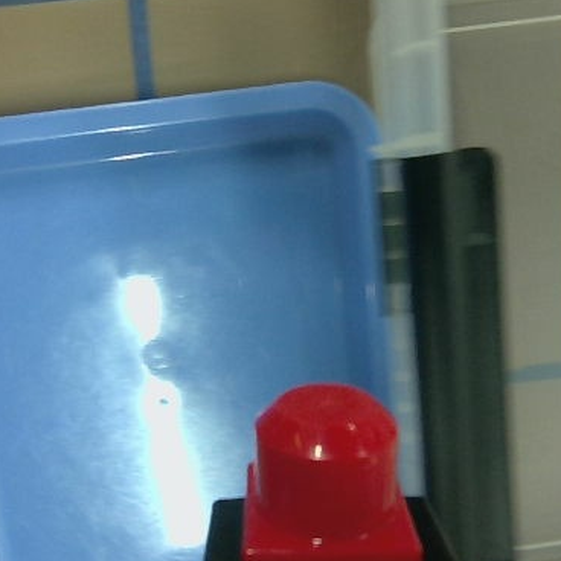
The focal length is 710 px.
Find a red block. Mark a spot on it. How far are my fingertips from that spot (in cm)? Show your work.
Where the fingertips would meet: at (319, 539), depth ~ 16.0 cm
Red block: at (333, 551), depth ~ 12.6 cm
Forward = object depth - fingertip depth = 12.6 - 16.0 = -3.4 cm
Right of the fingertips ~ 0.0 cm
Down from the fingertips ~ -1.0 cm
Straight-line distance = sqrt(forward**2 + right**2 + down**2) = sqrt((-3.4)**2 + 0.0**2 + (-1.0)**2) = 3.5 cm
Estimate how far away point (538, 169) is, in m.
0.396
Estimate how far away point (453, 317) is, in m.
0.231
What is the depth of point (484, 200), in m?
0.227
